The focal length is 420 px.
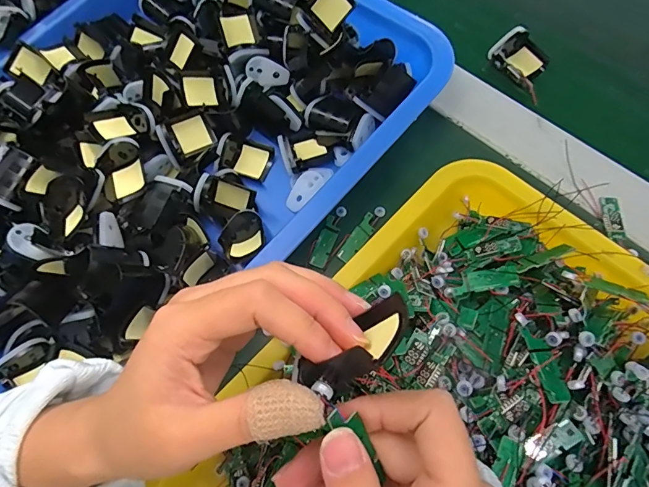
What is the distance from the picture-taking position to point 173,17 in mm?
401

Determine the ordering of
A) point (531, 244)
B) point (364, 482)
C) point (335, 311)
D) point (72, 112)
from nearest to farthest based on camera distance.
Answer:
point (364, 482), point (335, 311), point (531, 244), point (72, 112)

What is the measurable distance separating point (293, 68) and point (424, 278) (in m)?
0.21

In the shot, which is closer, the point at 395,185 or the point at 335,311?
the point at 335,311

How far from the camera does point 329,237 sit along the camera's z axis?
327 millimetres

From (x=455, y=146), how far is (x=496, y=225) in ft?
0.29

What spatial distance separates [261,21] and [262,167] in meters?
0.13

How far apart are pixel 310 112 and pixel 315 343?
0.24 meters

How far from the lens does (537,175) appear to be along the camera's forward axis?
0.33 meters

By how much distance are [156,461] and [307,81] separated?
289 mm

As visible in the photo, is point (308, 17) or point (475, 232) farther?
point (308, 17)

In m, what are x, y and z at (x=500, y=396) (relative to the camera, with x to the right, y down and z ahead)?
(0.096, 0.083, 0.227)

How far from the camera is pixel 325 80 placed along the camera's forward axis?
34.0 cm

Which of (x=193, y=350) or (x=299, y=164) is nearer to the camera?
(x=193, y=350)

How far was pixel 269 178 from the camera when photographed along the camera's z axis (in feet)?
1.15

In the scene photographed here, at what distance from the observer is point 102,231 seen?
0.28 m

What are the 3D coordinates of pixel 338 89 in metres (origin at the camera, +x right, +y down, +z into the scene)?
(0.012, -0.137, 0.372)

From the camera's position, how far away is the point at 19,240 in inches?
11.22

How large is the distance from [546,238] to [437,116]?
138 mm

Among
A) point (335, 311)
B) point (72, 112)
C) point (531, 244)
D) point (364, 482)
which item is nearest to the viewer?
point (364, 482)

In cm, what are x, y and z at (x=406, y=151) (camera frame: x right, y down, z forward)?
(6.9, -7.7, 35.0)

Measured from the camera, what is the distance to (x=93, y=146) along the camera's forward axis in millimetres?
338

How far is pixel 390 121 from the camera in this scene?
0.31 meters
